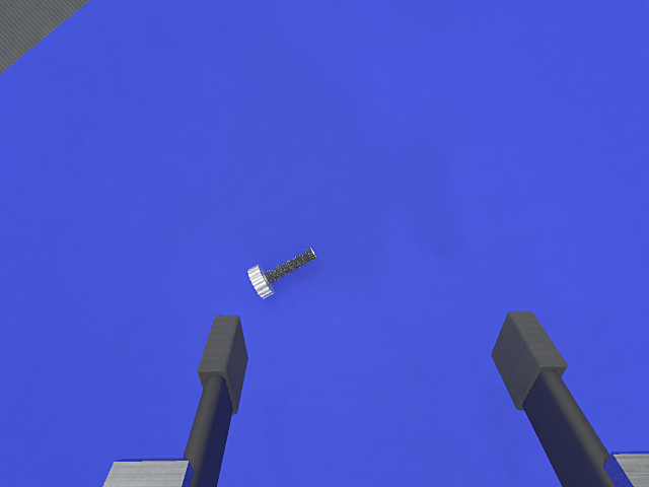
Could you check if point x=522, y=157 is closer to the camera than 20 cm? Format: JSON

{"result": true}

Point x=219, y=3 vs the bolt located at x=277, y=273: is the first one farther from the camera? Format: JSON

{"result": true}

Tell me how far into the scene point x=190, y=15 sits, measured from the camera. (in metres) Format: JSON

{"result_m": 0.193}

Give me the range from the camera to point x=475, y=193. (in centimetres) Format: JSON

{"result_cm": 16.0}

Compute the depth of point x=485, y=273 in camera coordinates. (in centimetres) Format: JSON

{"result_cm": 15.3}

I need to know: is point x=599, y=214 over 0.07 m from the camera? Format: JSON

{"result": true}

